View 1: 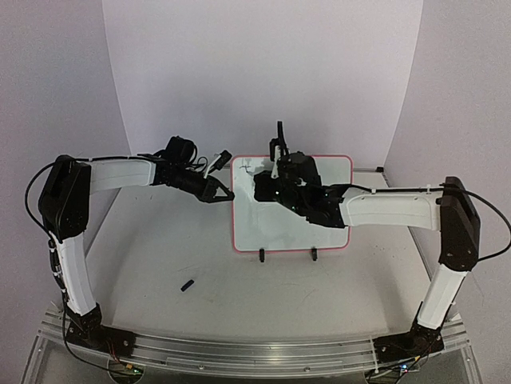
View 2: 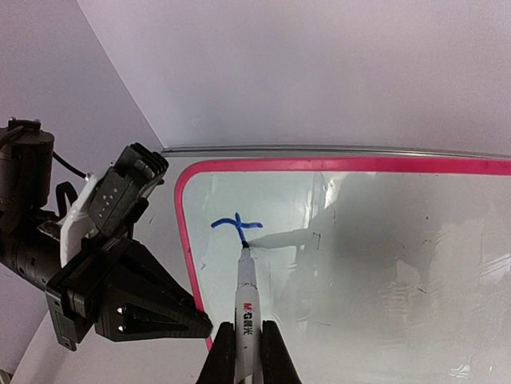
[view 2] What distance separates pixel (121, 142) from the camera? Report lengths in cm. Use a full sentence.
Pixel (121, 142) has a depth from the camera of 65.4 centimeters.
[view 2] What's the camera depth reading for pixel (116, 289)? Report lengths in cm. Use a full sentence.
Pixel (116, 289) sits 15.1 centimeters from the camera.
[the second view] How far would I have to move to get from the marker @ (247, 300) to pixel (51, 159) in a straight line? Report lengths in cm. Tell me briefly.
Straight-line distance, the marker @ (247, 300) to pixel (51, 159): 17.9 centimeters.
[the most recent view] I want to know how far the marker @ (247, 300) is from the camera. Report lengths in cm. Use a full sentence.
The distance between the lens and the marker @ (247, 300) is 10.0 centimeters.
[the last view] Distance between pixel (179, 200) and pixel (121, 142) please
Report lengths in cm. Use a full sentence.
Between pixel (179, 200) and pixel (121, 142), the distance is 60.1 centimeters.
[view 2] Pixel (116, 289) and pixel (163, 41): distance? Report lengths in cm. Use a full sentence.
In the real scene, pixel (116, 289) and pixel (163, 41) are separated by 52.6 centimeters, point to point.
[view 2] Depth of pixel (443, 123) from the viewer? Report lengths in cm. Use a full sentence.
Looking through the camera, pixel (443, 123) is about 39.4 centimeters away.
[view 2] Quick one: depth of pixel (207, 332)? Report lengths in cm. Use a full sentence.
From the lens, pixel (207, 332) is about 17.4 centimeters away.
